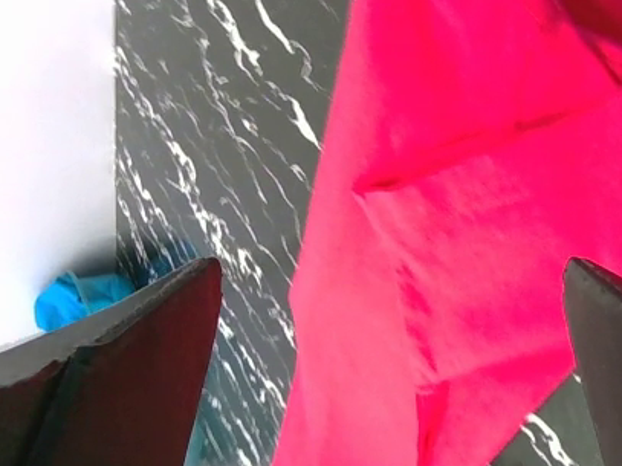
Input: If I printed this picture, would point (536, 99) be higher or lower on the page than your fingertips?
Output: Higher
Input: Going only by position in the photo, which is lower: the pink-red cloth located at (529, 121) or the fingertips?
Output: The fingertips
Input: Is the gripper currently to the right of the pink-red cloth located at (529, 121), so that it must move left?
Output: No
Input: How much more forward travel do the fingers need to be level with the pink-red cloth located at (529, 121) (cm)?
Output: 8.2
